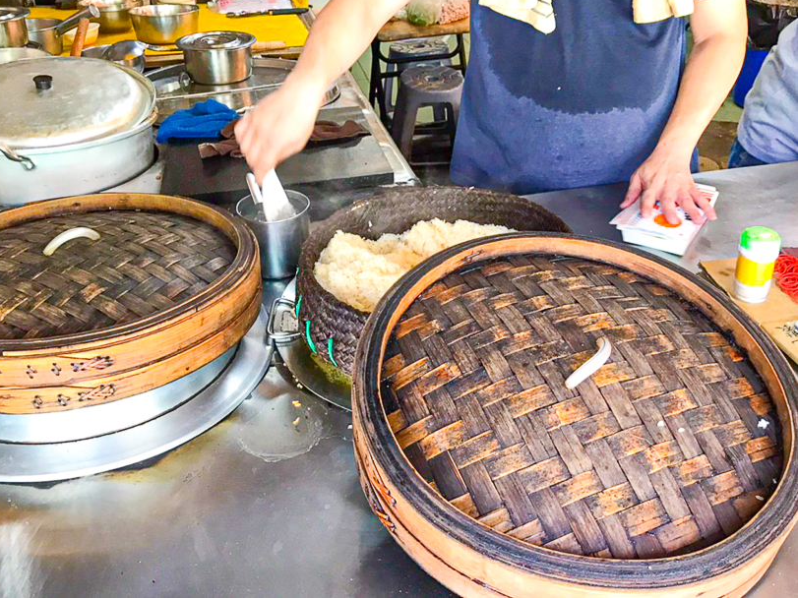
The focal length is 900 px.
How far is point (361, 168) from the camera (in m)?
1.48
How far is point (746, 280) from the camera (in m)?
1.19
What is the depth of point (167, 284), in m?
1.02
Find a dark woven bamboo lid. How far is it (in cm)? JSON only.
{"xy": [593, 435], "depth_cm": 83.2}
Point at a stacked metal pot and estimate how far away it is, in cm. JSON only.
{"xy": [41, 130], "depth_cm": 135.9}
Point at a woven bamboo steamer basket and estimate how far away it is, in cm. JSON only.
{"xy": [394, 220], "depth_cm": 122.6}
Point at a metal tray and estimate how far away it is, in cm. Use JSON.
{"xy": [230, 93], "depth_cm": 191.3}
